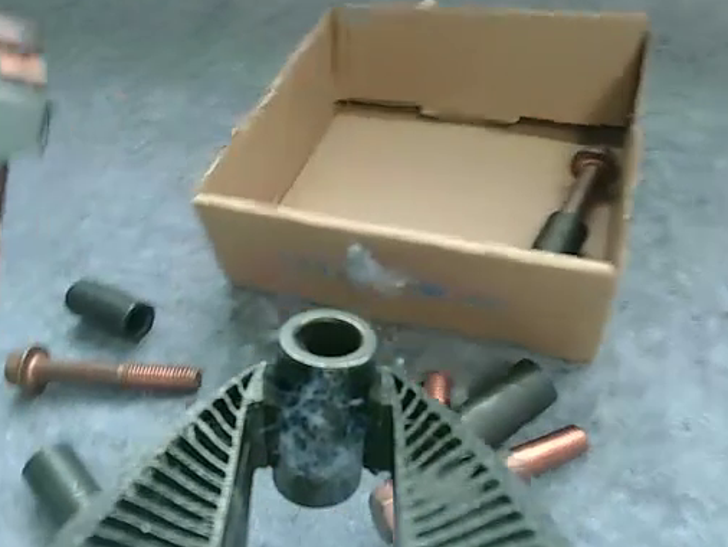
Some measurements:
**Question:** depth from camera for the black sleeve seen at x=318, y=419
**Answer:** That's 10.9 cm.

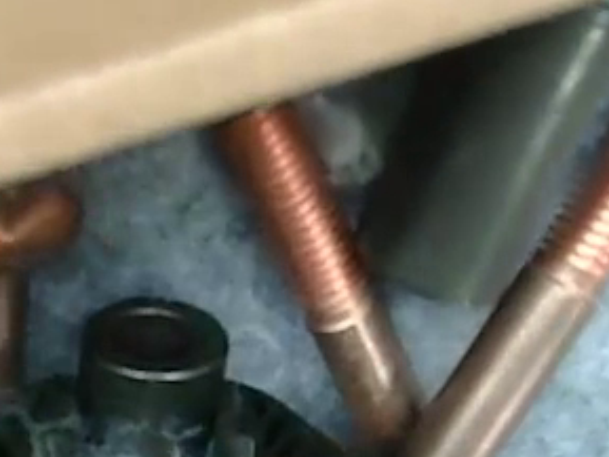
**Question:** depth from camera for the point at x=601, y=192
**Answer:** That's 10.3 cm.

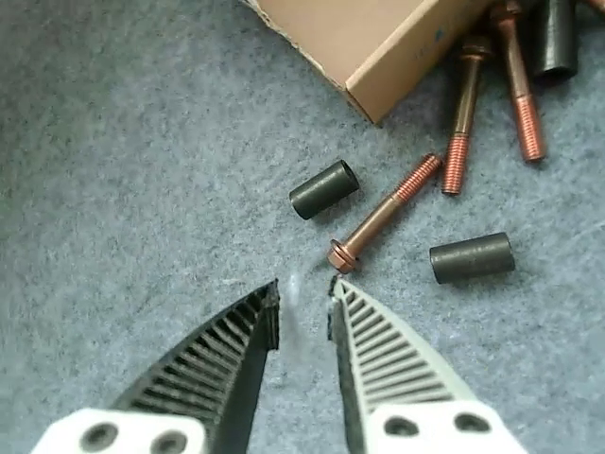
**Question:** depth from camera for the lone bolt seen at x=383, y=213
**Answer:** That's 21.3 cm.

